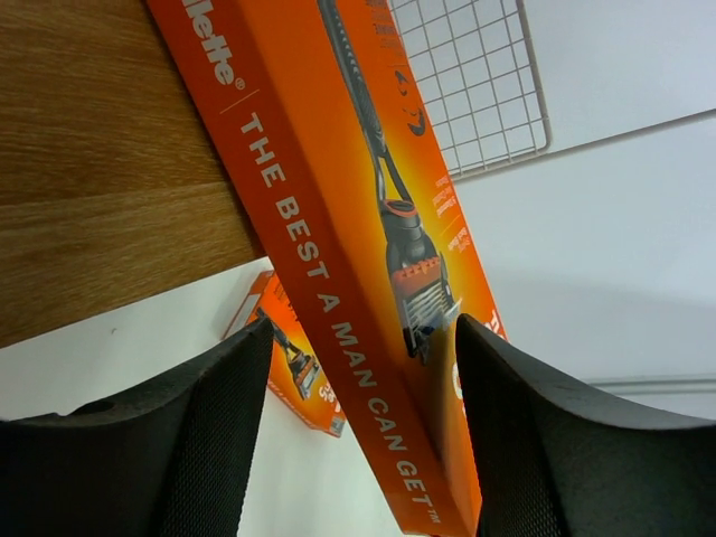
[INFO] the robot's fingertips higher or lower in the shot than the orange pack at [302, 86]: lower
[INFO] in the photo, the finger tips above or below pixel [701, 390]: above
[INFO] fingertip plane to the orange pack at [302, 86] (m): 0.024
